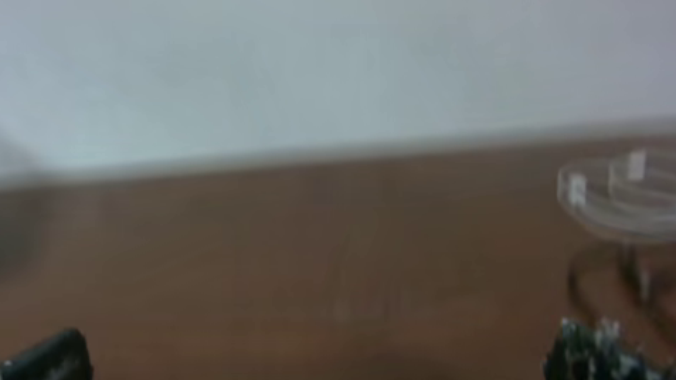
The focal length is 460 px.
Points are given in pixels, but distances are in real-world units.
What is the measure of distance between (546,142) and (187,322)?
19.00 inches

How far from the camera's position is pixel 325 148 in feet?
2.044

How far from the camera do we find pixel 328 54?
57.4cm

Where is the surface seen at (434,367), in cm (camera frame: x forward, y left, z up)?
(29.9, -6.2, -11.6)

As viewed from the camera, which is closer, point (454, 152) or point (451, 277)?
point (451, 277)

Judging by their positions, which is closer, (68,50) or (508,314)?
(508,314)

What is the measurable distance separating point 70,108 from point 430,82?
46.8 centimetres

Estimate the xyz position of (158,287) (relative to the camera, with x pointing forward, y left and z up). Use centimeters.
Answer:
(38.5, 15.5, -8.4)

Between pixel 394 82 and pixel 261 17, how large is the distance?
18.3 cm

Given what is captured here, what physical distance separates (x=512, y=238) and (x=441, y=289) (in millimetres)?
99

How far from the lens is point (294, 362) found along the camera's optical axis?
308 millimetres

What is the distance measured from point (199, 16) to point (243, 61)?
72 millimetres

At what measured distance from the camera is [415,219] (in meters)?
0.458

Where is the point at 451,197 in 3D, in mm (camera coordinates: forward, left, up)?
(490, -118, -9)

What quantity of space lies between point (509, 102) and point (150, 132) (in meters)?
0.477

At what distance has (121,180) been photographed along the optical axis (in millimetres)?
572

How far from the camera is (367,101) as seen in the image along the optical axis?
23.89 inches

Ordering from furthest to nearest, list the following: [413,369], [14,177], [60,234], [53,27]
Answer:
[14,177], [53,27], [60,234], [413,369]

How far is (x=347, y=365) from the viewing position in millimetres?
304

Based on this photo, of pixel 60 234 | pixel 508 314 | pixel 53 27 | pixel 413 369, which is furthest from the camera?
pixel 53 27

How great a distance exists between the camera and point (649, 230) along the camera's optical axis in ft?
1.381

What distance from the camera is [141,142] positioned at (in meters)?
0.609

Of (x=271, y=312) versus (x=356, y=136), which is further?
(x=356, y=136)
